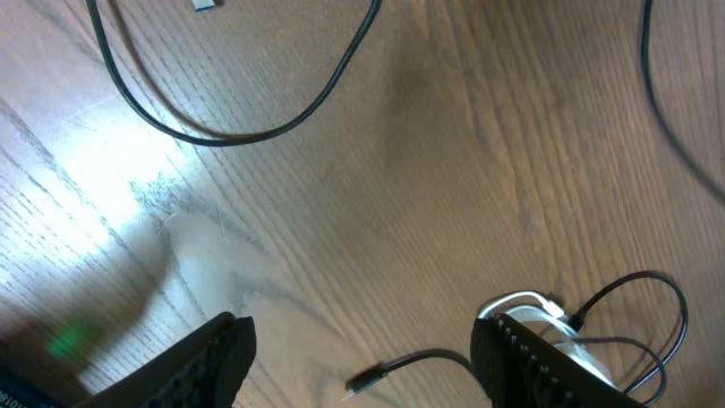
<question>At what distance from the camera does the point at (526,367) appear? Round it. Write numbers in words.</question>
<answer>Three inches.</answer>
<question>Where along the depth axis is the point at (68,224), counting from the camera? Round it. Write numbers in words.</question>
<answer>Ten inches.</answer>
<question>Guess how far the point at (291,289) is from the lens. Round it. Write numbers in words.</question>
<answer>Twelve inches.</answer>
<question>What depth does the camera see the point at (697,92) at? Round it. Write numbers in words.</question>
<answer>Twelve inches.</answer>
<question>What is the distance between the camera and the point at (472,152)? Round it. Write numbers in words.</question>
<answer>Eleven inches.</answer>
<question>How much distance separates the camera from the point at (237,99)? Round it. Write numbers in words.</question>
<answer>Ten inches.</answer>
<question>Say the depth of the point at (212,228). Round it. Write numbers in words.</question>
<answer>Eleven inches.</answer>
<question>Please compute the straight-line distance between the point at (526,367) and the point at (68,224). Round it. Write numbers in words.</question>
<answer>Twelve inches.</answer>
